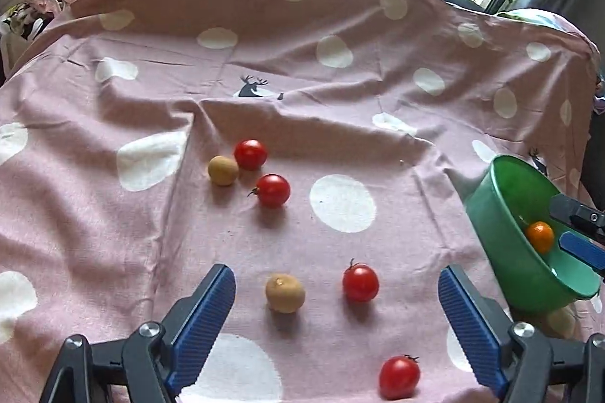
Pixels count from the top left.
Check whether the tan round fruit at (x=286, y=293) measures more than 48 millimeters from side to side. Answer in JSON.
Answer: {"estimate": false}
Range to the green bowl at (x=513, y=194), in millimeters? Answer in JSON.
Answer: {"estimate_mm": 372}
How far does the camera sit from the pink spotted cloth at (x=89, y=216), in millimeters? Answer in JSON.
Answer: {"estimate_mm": 161}
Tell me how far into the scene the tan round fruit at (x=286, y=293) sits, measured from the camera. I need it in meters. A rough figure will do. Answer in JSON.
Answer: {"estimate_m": 0.18}
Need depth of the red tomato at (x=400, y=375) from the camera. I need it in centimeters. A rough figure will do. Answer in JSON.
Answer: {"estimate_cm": 17}
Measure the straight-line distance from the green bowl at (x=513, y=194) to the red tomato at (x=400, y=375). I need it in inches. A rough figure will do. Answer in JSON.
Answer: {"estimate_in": 12}
